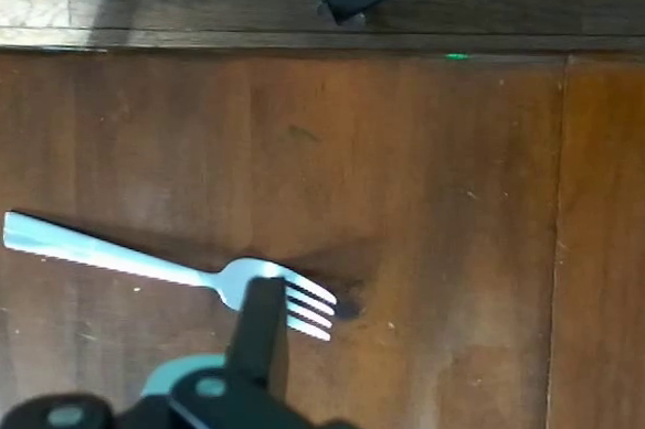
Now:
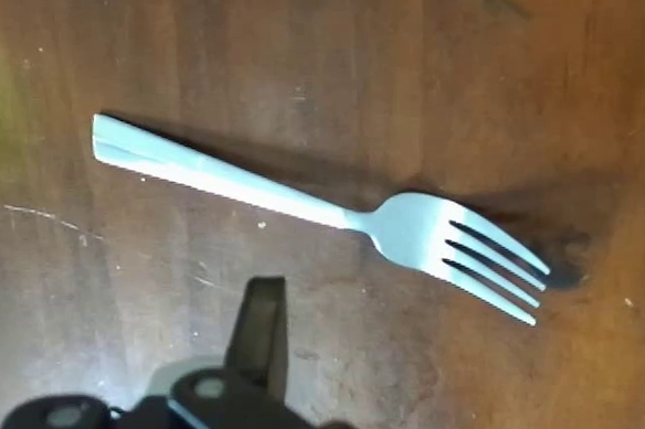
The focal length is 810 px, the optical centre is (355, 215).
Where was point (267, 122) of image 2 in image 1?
[142, 214]
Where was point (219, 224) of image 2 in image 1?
[103, 291]
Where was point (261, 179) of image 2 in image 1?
[138, 254]
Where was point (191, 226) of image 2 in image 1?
[80, 294]
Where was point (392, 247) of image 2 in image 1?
[233, 298]
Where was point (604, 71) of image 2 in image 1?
[365, 174]
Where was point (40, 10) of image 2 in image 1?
out of view
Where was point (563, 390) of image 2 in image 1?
[354, 395]
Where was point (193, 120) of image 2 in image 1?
[86, 214]
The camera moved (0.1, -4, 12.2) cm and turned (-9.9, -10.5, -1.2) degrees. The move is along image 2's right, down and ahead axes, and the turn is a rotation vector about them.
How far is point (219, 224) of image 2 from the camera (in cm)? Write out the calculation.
Match in image 1: (103, 291)
Lens distortion: small
With the camera's turn undone = (103, 291) rotated by (9.9, 10.5, 1.2) degrees = (259, 147)
Parallax in y = 147 − 224 = -77 px
Pixels from centre = 147 − 215 = -68 px
Depth = (focal length × move down − pixels from centre × move ahead) ÷ parallax = (810 × (-4) − (-68) × 12.2) ÷ (-77) = (-3240 − (-829.6)) ÷ (-77) = -2410.4 ÷ (-77) = 31.3 cm
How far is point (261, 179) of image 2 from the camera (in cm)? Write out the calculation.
Match in image 1: (138, 254)
Lens distortion: small
With the camera's turn undone = (138, 254) rotated by (9.9, 10.5, 1.2) degrees = (291, 111)
Parallax in y = 111 − 179 = -68 px
Pixels from centre = 111 − 215 = -104 px
Depth = (focal length × move down − pixels from centre × move ahead) ÷ parallax = (810 × (-4) − (-104) × 12.2) ÷ (-68) = (-3240 − (-1268.8)) ÷ (-68) = -1971.2 ÷ (-68) = 29.0 cm
